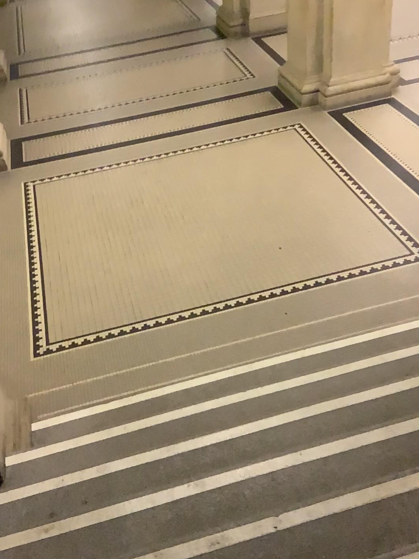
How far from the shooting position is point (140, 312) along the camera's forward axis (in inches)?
163

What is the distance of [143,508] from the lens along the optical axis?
229 centimetres

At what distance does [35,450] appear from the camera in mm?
2965

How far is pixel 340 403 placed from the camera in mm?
2826

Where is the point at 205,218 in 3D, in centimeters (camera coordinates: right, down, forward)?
(-3, -49, 497)

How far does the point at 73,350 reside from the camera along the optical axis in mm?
3935

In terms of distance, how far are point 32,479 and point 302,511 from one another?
1.25m

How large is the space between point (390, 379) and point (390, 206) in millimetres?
2171

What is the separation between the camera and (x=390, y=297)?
401 centimetres

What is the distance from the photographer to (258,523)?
2.05 meters

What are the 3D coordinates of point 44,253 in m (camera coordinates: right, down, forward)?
(-1.28, -0.20, 4.78)

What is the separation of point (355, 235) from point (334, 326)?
3.31ft

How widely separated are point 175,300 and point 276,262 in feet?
2.56

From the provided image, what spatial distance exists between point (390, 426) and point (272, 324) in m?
1.51

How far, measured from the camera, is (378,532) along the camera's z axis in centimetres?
194

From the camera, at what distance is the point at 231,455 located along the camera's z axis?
259 centimetres

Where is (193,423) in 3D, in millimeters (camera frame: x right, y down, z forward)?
(-75, 679, 2937)
